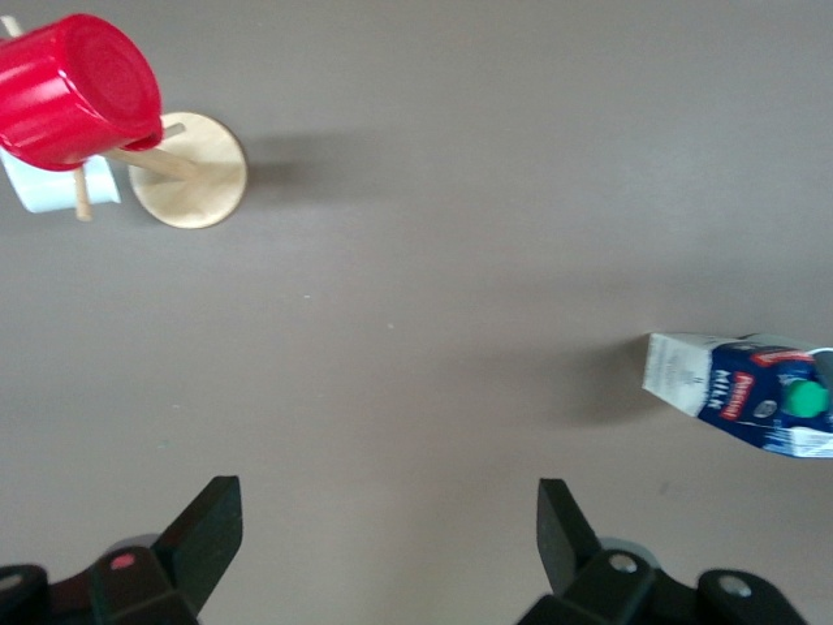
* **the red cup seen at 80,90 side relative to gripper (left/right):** Left
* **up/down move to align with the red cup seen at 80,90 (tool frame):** Up 17.3 centimetres
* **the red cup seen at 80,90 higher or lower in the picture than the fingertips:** Higher
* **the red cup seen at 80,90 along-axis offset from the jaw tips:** 11.5 centimetres
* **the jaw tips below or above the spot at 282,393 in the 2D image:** Below
